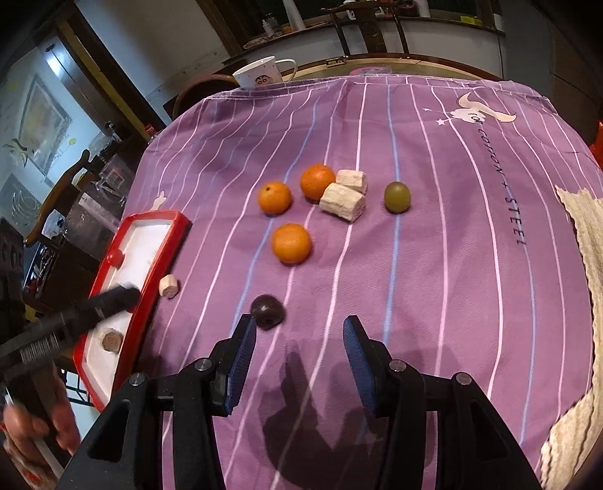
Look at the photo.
Quick one: the dark plum at [267, 311] or the white mug at [260, 73], which is farther out from the camera? white mug
distance camera the green grape at [397, 197]
I need it in inches. Number only. 7.0
What depth would a depth sensor at the camera report for the spot at [305, 75] (inches)? Number only. 21.1
How far from the camera would you say the spot at [195, 101] is (inches)? Number only. 52.9
Less than 5 inches from the camera: is that where the spot at [388, 106] is? no
quick q: the spot at [306, 229] under 3.2 inches from the cam? no
Where along the depth axis is the spot at [246, 245], counting from the camera (inches)? Number only. 9.2
Please determine whether the spot at [161, 291] is closer to the camera than the spot at [120, 245]. yes
